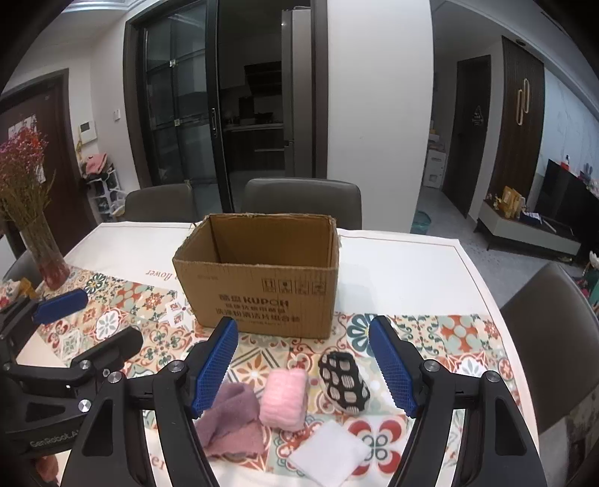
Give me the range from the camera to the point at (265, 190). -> 692 millimeters
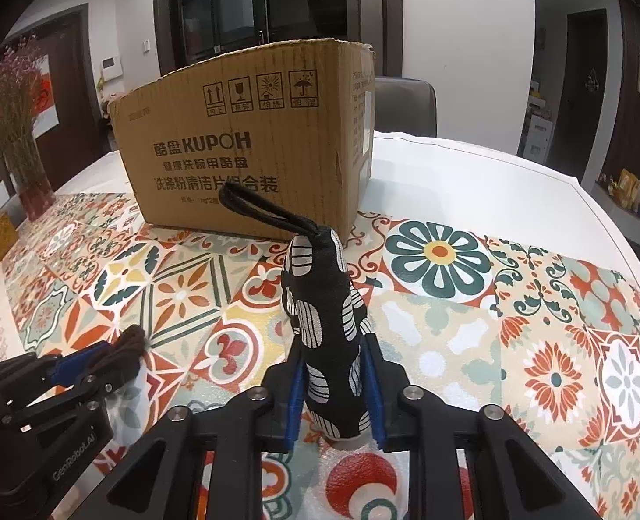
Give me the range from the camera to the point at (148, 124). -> 175 millimeters
